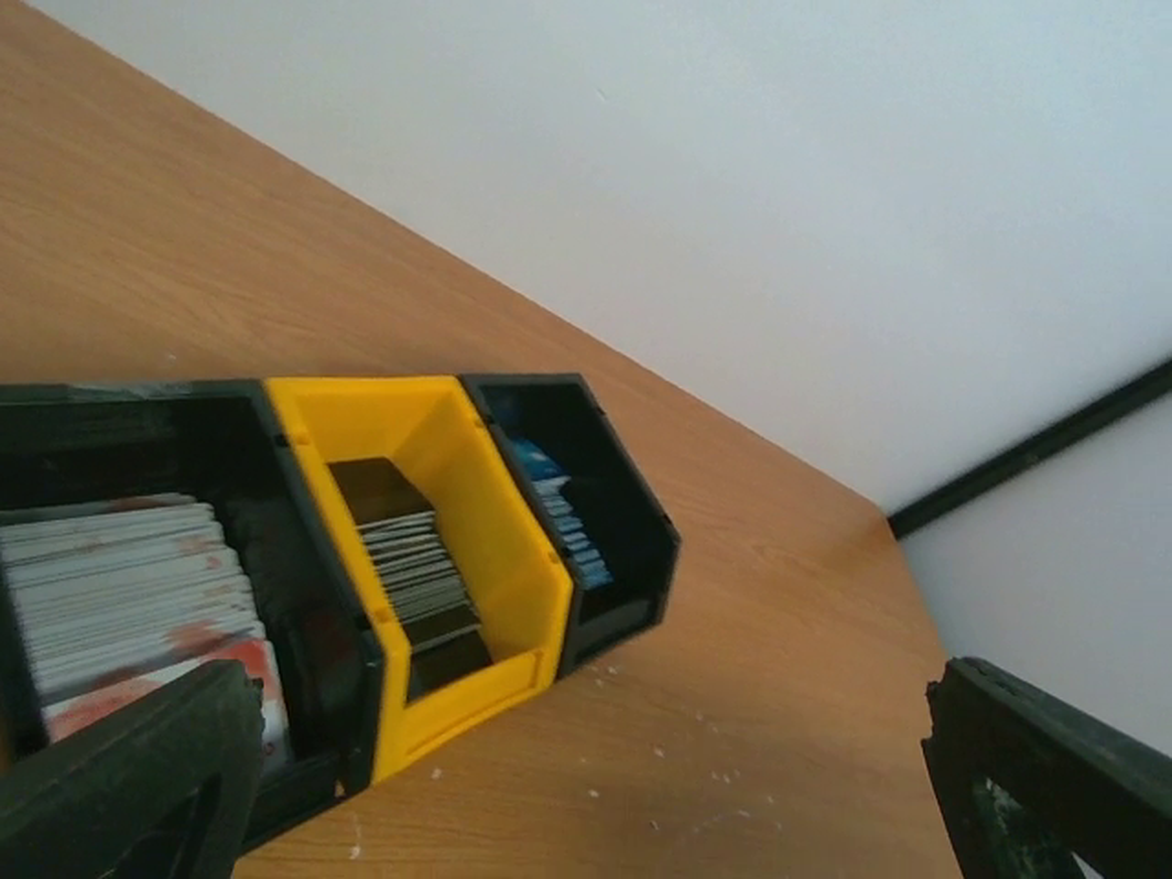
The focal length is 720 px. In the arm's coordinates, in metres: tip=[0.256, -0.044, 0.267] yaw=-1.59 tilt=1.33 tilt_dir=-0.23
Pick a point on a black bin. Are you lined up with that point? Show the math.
Black bin: at (301, 570)
Going straight down, the gripper lands: below the image
Gap right in the image ≈ 0.006 m
Gap up in the image ≈ 0.139 m
Image right, in the arm's axes = (cos(yaw), sin(yaw)) = (cos(-1.59), sin(-1.59)) = (-0.019, -1.000)
Image up, in the arm's axes = (-sin(yaw), cos(yaw)) = (1.000, -0.019)
Move = gap right · image right + gap up · image up = 0.006 · (-0.019, -1.000) + 0.139 · (1.000, -0.019) = (0.139, -0.009) m
Goal = tip + move = (0.256, -0.044) + (0.139, -0.009) = (0.395, -0.053) m
Length of the move = √(0.139² + (-0.009)²) = 0.139 m
Lined up (within 0.02 m)? 0.139 ≥ 0.02, so no
